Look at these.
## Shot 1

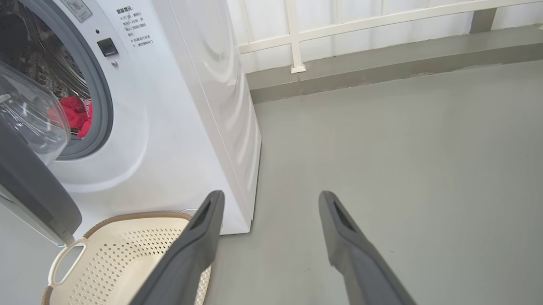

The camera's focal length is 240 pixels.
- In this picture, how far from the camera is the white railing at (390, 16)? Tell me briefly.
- About 1031 millimetres from the camera.
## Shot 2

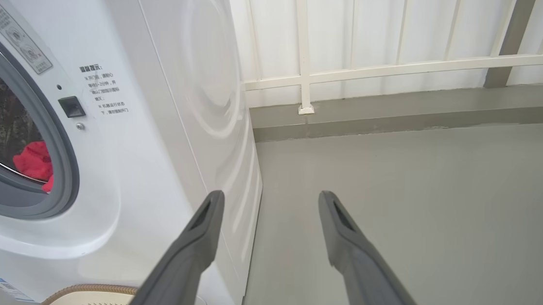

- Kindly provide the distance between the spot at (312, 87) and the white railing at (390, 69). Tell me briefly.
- I'd say 341 millimetres.
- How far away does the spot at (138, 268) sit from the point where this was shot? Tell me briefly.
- Looks like 380 millimetres.
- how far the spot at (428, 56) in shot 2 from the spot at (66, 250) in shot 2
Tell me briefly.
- roughly 1331 millimetres
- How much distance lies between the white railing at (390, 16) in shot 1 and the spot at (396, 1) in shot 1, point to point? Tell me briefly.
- Somewhere around 89 millimetres.
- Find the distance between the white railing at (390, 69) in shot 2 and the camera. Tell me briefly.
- It's roughly 999 millimetres from the lens.
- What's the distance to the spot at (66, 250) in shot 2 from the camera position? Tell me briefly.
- Estimated at 386 millimetres.
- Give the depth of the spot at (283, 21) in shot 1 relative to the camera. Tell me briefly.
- The depth is 1107 millimetres.
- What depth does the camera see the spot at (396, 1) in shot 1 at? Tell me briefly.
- Its depth is about 1055 millimetres.
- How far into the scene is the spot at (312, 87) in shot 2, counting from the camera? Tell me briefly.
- The depth is 1186 millimetres.
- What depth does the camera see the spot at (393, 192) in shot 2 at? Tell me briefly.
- Around 716 millimetres.
